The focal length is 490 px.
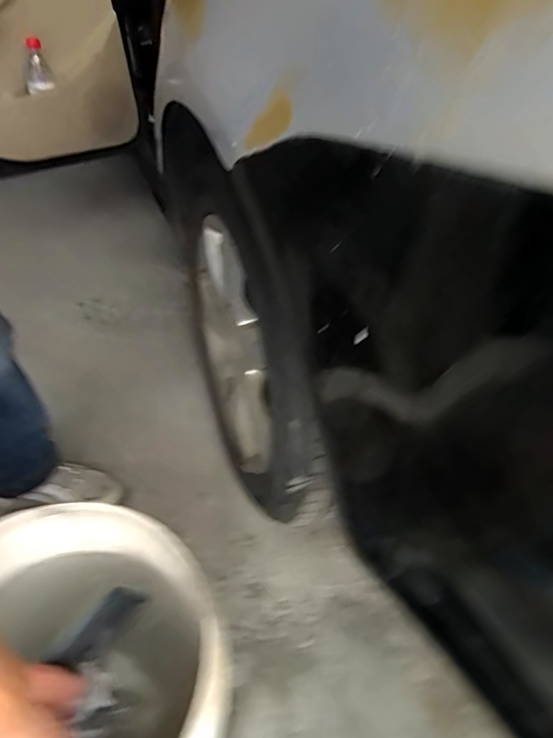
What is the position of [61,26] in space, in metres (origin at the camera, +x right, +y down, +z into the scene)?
(-0.491, -0.785, 1.126)

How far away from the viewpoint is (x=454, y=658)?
0.43 meters

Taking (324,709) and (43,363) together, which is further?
(43,363)

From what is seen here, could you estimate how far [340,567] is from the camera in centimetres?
87.5

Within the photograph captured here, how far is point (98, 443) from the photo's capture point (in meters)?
1.06

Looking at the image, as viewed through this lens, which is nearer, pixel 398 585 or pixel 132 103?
pixel 398 585

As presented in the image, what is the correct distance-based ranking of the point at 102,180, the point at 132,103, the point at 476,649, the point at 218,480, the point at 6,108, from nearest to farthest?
the point at 476,649, the point at 218,480, the point at 6,108, the point at 132,103, the point at 102,180

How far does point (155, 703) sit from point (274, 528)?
441mm

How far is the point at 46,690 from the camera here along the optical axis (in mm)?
440

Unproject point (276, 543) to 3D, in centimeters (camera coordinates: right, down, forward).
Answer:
(-0.1, 31.7, 89.7)

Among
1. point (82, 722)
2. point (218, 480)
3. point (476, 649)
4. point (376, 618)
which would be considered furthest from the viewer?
point (218, 480)

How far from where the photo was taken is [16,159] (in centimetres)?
121.7

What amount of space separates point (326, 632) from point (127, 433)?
0.59m

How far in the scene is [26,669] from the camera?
17.05 inches

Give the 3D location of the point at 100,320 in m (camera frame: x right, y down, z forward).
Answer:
(-0.491, -0.135, 1.373)

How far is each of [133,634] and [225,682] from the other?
0.549ft

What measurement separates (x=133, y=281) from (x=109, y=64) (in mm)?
563

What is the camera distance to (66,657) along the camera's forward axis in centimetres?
48.1

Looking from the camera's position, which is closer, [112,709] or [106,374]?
[112,709]

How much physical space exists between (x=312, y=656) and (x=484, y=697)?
1.195ft

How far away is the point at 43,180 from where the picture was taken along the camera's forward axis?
1699mm

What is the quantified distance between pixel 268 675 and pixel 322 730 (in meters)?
0.10

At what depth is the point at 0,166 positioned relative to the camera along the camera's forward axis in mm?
1223
